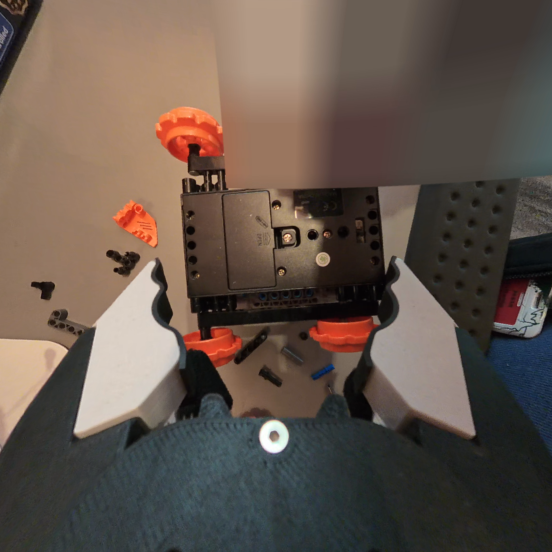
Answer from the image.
The spot at pixel (412, 201) and the spot at pixel (432, 365) differ in depth, and the closer of them is the spot at pixel (432, 365).
The spot at pixel (372, 344) and the spot at pixel (402, 286) differ in depth, and the closer of them is the spot at pixel (372, 344).
The spot at pixel (365, 395) and the spot at pixel (497, 242) differ in depth, and the closer of them is the spot at pixel (365, 395).
The spot at pixel (475, 311) has a depth from the camera of 9 inches.
The spot at pixel (432, 365) and the spot at pixel (412, 201) are 9 inches apart.
The spot at pixel (402, 286) lies at a distance from the spot at pixel (365, 395) of about 2 inches.
